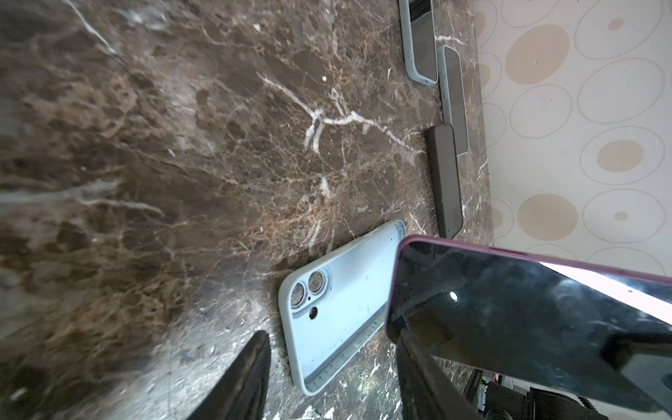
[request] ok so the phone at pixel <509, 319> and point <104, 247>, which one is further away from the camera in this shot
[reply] phone at pixel <509, 319>
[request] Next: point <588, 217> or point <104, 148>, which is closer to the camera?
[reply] point <104, 148>
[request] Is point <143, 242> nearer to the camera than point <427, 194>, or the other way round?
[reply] point <143, 242>
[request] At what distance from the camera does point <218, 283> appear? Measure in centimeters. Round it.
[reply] 12
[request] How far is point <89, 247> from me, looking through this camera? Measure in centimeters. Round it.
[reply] 9
